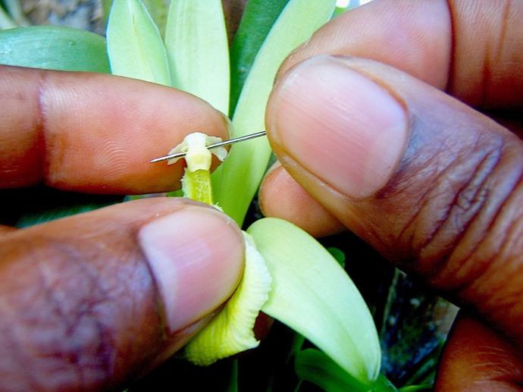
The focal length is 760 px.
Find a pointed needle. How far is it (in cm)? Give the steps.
Position in the image: (214, 145)
Opposite edges: (149, 161), (266, 132)
Apparent span = sqrt((266 - 149)^2 + (161 - 132)^2) = 121 px
Real span: about 1.7 cm
Distance = focal length * real span / apparent span = 760 * 1.7 / 121 = 10.7 cm
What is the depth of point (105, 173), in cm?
11.7
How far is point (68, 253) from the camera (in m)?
0.086
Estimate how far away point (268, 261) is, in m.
0.099
